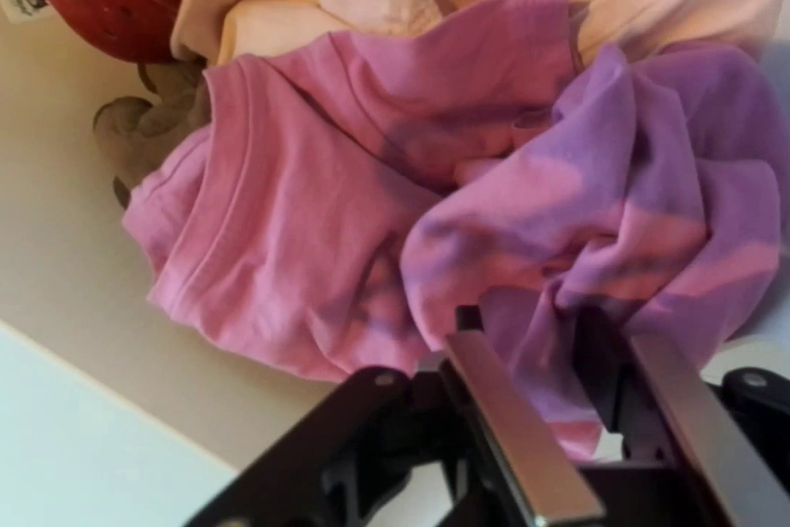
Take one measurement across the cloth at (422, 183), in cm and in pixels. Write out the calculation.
Physical size ≈ 17.7 cm
Opposite edges: (212, 120), (766, 286)
Apparent size = sqrt((766 - 212)^2 + (286 - 120)^2) = 578 px
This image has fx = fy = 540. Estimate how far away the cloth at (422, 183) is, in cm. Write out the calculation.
Distance from the camera = focal length * physical size / apparent size = 540 * 17.7 / 578 = 16.5 cm
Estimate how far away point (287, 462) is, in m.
0.088
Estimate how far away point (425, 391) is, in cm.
12.1
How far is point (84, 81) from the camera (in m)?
0.275
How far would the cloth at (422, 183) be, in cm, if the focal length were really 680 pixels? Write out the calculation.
Distance from the camera = focal length * physical size / apparent size = 680 * 17.7 / 578 = 20.8 cm
